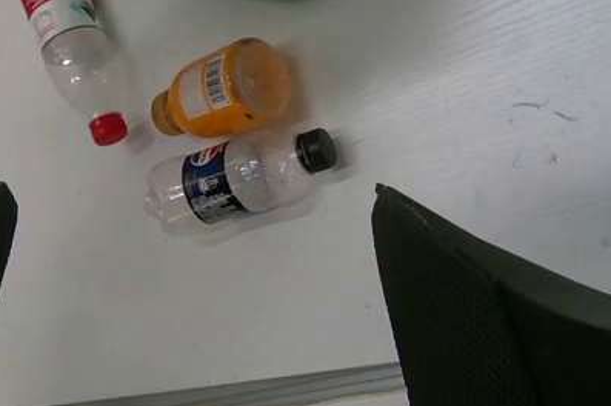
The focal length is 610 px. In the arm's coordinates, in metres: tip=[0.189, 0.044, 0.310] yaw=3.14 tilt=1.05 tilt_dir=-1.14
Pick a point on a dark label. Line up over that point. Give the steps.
Dark label: at (211, 199)
Going straight down, the gripper lands at: (476, 165)
Offset right in the image ≈ -0.175 m
Offset up in the image ≈ -0.028 m
Image right, in the arm's axes = (cos(yaw), sin(yaw)) = (cos(3.14), sin(3.14)) = (-1.000, 0.002)
Image up, in the arm's axes = (-sin(yaw), cos(yaw)) = (-0.002, -1.000)
Move = offset right × image right + offset up × image up = -0.175 × (-1.000, 0.002) + (-0.028) × (-0.002, -1.000) = (0.175, 0.028) m
New position = tip + move = (0.189, 0.044) + (0.175, 0.028) = (0.364, 0.072) m
Distance to move = √(0.175² + 0.028²) = 0.177 m
Lined up to begin with (within 0.02 m)? 0.177 ≥ 0.02, so no
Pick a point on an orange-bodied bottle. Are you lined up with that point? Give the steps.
Orange-bodied bottle: at (233, 91)
Going straight down, the gripper lands at: (476, 165)
Offset right in the image ≈ -0.143 m
Offset up in the image ≈ 0.050 m
Image right, in the arm's axes = (cos(yaw), sin(yaw)) = (cos(3.14), sin(3.14)) = (-1.000, 0.002)
Image up, in the arm's axes = (-sin(yaw), cos(yaw)) = (-0.002, -1.000)
Move = offset right × image right + offset up × image up = -0.143 × (-1.000, 0.002) + 0.050 × (-0.002, -1.000) = (0.143, -0.050) m
New position = tip + move = (0.189, 0.044) + (0.143, -0.050) = (0.332, -0.006) m
Distance to move = √(0.143² + (-0.050)²) = 0.151 m
Lined up (within 0.02 m)? 0.151 ≥ 0.02, so no
